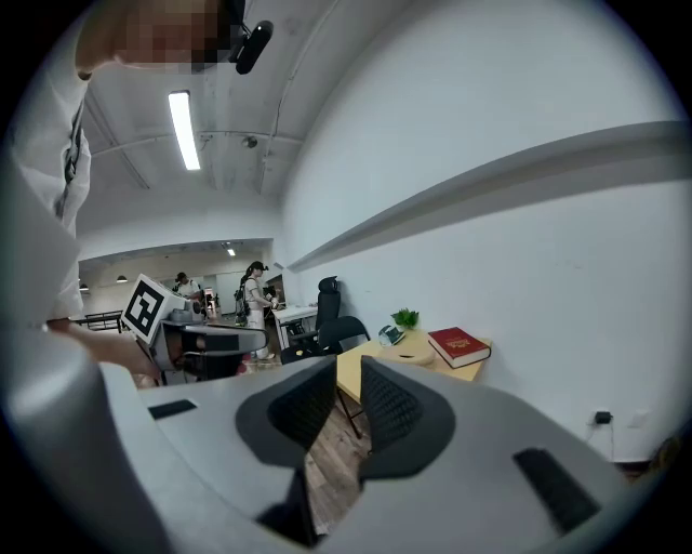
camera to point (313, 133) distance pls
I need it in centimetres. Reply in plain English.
From the lens, point (313, 133) is about 163.9 cm away.
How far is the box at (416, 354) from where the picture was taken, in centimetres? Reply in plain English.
From where the picture was taken, the box at (416, 354) is about 57.5 cm away.
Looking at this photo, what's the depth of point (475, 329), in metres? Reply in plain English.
The range from the camera to point (475, 329) is 0.686 m.
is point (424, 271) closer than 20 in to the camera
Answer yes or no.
No
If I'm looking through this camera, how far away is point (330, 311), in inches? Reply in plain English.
Measured from the camera, point (330, 311) is 62.0 in away.
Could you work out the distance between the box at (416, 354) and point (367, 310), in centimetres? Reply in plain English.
As the crow flies, the box at (416, 354) to point (367, 310) is 85.7 cm.
